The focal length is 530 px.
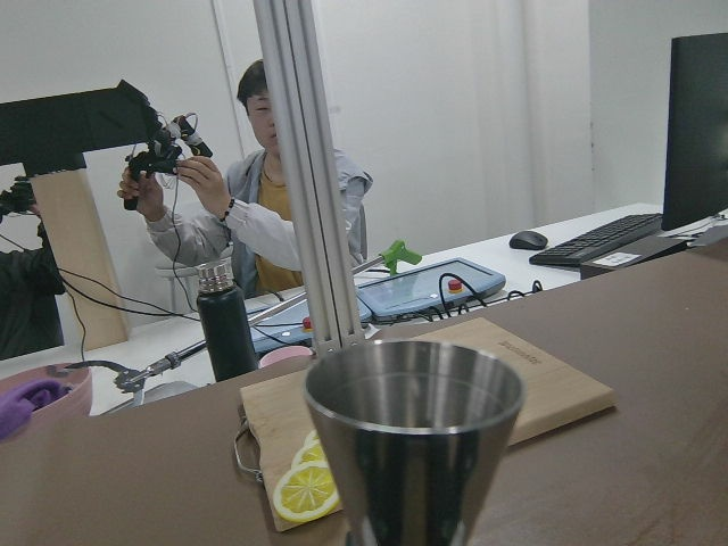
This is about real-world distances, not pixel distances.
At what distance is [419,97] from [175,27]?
3.879 ft

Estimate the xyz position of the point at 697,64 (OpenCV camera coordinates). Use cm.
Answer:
(53.5, -34.1, 84.5)

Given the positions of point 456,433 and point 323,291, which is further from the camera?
point 323,291

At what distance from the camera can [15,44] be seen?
6.829ft

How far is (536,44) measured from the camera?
240.1 cm

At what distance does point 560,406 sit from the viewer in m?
0.488

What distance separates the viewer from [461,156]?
2.848 meters

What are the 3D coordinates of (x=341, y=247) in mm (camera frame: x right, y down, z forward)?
(-29, -36, 670)

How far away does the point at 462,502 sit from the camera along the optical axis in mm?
157

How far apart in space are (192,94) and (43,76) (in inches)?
22.82

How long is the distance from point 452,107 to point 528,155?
484 mm

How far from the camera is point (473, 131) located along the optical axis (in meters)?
2.841

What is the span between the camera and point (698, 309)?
667mm

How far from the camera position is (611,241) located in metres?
1.251

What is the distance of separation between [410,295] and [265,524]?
2.416ft

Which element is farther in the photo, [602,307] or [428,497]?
[602,307]

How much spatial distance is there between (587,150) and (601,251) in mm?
1251

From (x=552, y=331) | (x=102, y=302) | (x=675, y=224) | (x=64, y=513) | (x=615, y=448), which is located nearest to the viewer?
(x=615, y=448)

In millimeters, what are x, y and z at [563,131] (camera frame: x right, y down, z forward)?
(893, -650, 2376)

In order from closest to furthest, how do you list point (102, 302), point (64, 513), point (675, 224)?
point (64, 513)
point (675, 224)
point (102, 302)

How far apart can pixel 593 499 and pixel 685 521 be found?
0.196 ft

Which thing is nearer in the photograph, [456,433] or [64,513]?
[456,433]

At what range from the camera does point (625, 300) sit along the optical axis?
2.395 feet
